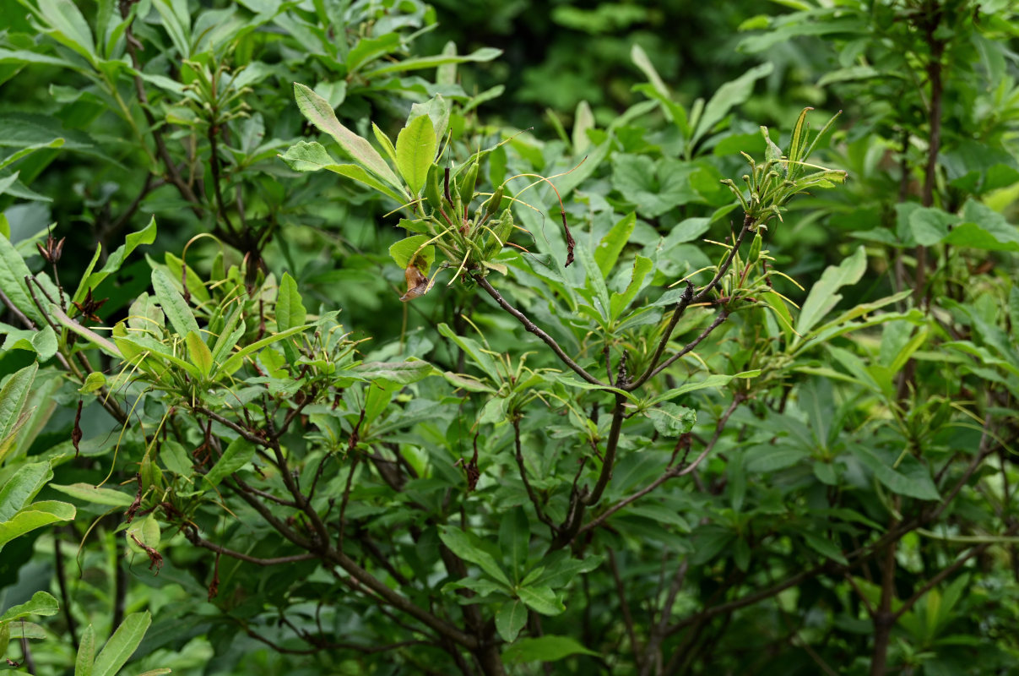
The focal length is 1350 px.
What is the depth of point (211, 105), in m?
0.811
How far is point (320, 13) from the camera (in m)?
0.878
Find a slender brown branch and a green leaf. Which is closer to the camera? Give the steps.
Slender brown branch: at (669, 472), depth ≈ 75.5 cm
Green leaf: at (434, 62), depth ≈ 84.9 cm
Compare the depths: 75.5 < 84.9
Closer: slender brown branch
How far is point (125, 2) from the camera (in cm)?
88.9
